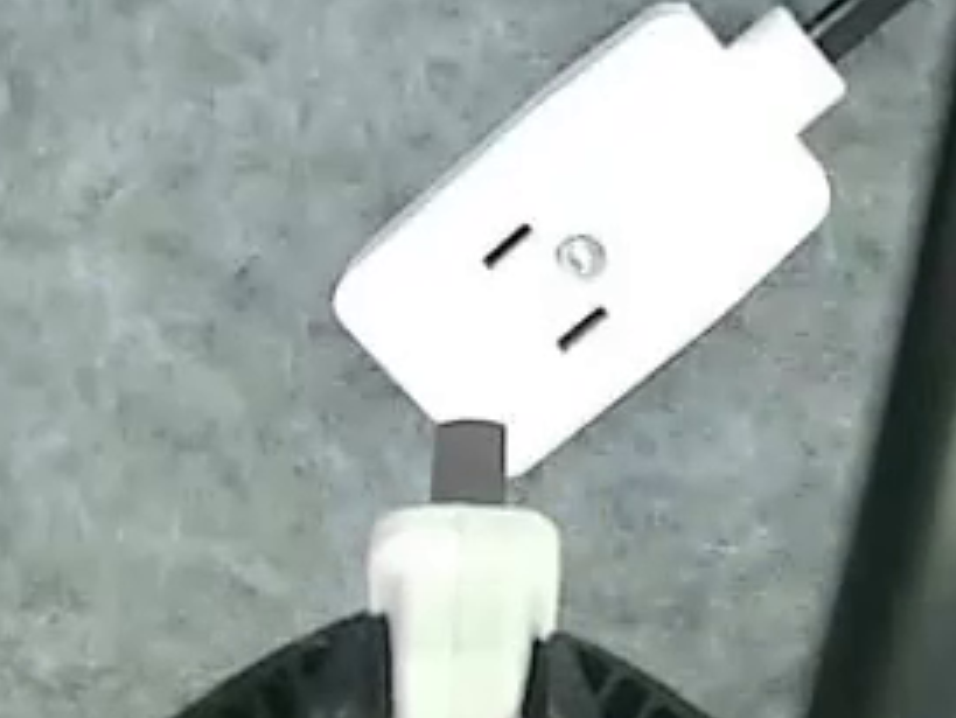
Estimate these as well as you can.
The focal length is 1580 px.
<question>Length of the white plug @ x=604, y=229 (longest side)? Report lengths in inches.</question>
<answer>Estimated 2.2 inches.</answer>
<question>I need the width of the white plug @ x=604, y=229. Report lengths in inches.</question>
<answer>Looks like 1.2 inches.</answer>
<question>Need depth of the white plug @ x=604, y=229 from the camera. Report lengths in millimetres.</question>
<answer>Roughly 168 millimetres.</answer>
